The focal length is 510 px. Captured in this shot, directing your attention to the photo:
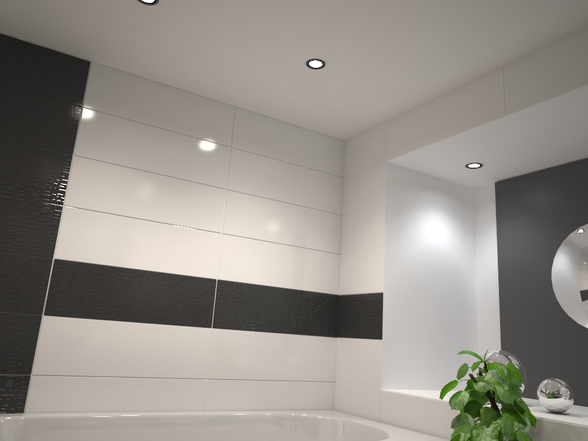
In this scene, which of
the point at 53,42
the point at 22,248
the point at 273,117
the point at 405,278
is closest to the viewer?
the point at 22,248

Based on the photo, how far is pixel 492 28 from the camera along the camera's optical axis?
233 cm

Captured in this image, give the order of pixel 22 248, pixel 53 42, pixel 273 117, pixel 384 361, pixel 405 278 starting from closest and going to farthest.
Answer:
pixel 22 248 < pixel 53 42 < pixel 384 361 < pixel 405 278 < pixel 273 117

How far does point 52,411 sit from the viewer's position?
245 cm

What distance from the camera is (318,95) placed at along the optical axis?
3.09 meters

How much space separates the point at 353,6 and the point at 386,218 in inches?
55.1

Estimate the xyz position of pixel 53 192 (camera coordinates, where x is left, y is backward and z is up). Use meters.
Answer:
(1.24, -2.63, 0.06)

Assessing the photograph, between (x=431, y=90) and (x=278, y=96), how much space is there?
0.91 m

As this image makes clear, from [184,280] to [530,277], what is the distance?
212 centimetres

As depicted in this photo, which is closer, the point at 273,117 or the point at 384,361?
the point at 384,361

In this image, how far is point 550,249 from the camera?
3094 millimetres

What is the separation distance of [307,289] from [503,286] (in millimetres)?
1278

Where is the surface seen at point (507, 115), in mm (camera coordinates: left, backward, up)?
(-1071, -2555, 442)

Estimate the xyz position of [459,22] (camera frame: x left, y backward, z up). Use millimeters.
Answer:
(-751, -2306, 823)

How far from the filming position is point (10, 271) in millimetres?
2465

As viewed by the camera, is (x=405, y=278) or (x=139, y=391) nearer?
(x=139, y=391)

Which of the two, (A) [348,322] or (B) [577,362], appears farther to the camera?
(A) [348,322]

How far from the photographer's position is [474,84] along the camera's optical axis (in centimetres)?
278

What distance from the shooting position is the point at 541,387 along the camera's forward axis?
7.62 ft

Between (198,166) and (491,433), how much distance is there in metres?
2.07

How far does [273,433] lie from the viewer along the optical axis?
9.53 feet

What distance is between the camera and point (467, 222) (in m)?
3.61

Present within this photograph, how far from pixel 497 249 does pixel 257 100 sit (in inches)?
73.7
